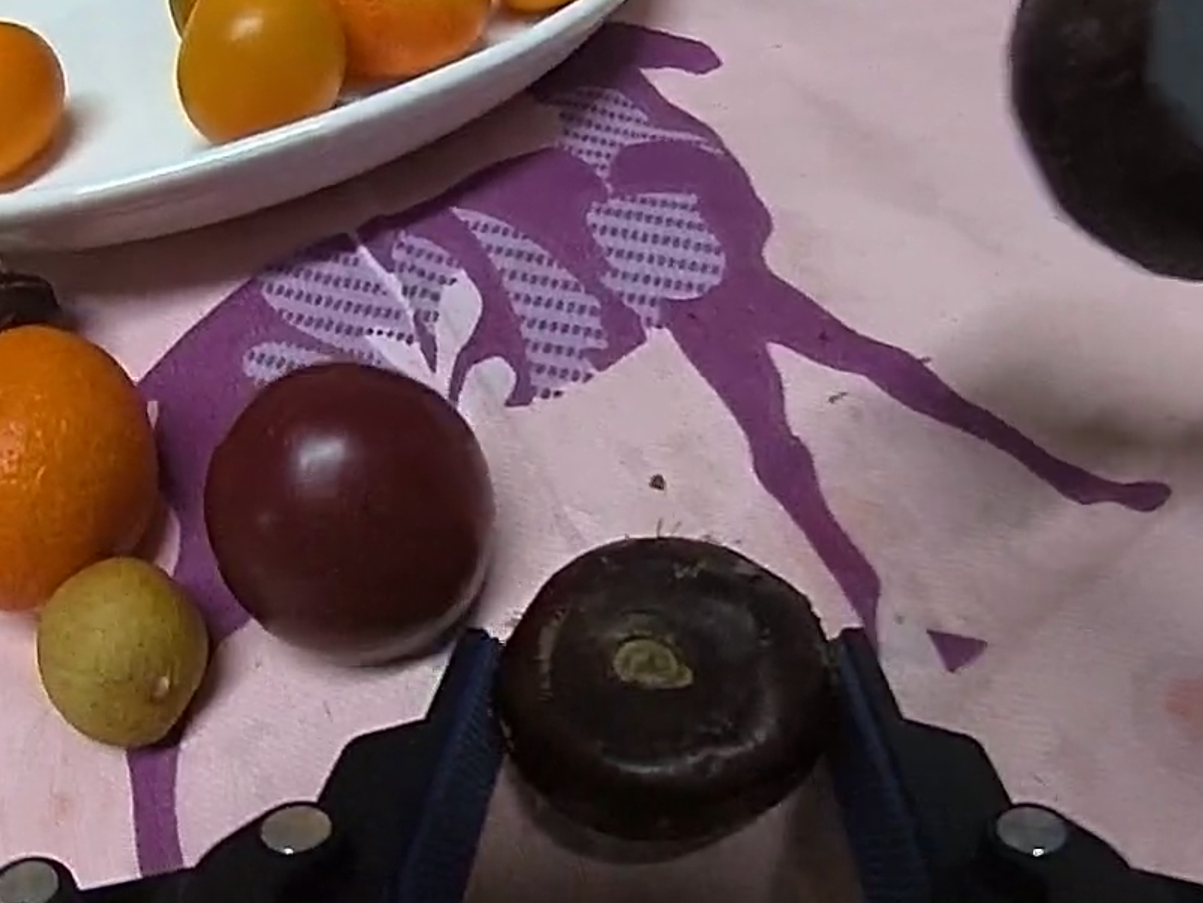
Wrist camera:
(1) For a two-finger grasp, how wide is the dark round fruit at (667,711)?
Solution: 3.9cm
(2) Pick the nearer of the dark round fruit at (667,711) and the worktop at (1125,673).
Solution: The dark round fruit
